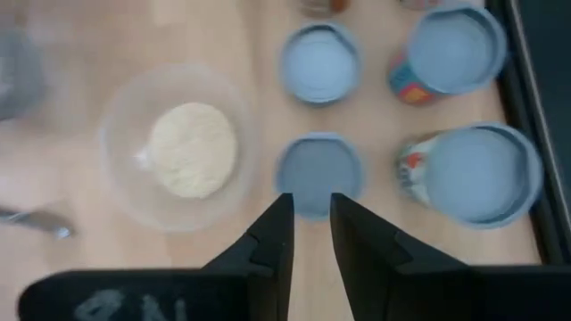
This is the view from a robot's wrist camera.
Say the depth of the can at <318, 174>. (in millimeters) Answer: It's 205 mm away.
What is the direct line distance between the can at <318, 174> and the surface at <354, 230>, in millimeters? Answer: They're about 126 mm apart.
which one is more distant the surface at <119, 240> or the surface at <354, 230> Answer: Looks like the surface at <119, 240>.
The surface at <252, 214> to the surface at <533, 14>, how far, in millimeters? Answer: It comes to 328 mm.
